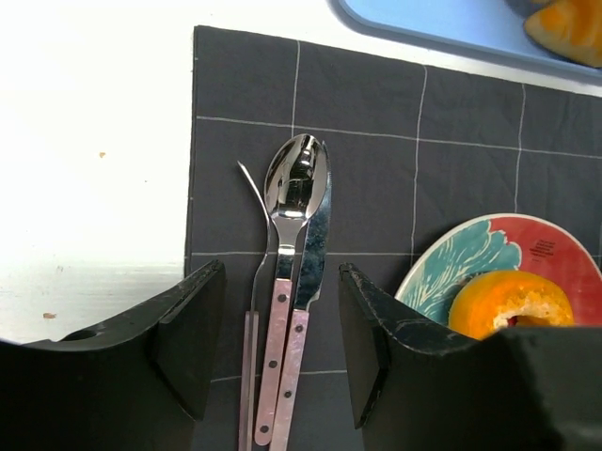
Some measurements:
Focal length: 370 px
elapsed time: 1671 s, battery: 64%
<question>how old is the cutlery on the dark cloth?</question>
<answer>Can't tell the cutlery's age from a photo.</answer>
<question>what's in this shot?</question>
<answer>A spoon, a knife and another slim utensil with pink handles lie together on a dark gridded cloth between black gripper fingers, with a colorful plate holding an orange item on the right and part of a blue tray at the top.</answer>
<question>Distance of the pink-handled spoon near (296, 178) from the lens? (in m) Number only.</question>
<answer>0.228</answer>
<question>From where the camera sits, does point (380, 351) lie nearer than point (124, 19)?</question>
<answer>yes</answer>
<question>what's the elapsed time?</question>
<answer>1671 s</answer>
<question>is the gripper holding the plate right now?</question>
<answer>No, it isn't.</answer>
